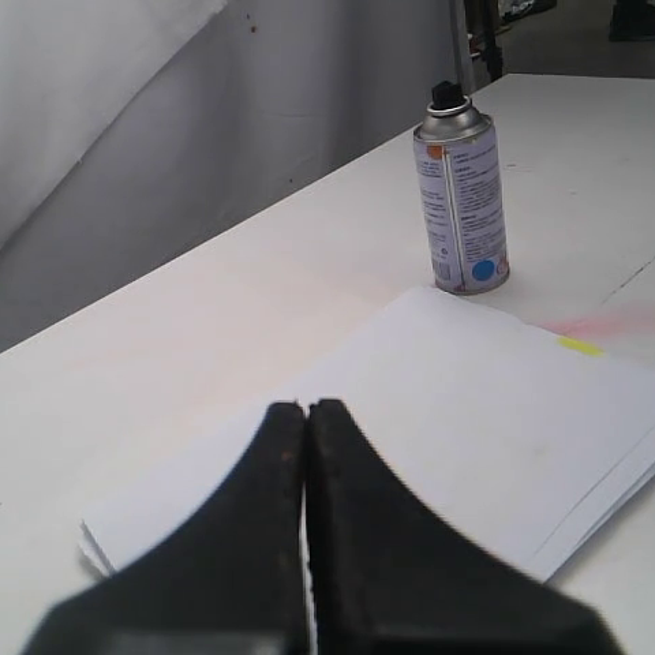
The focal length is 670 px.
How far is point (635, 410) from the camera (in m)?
0.39
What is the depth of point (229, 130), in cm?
101.0
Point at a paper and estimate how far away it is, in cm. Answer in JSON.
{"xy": [481, 425], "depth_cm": 40.9}
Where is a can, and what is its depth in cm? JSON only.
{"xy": [460, 205], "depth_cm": 49.6}
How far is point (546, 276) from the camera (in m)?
0.53
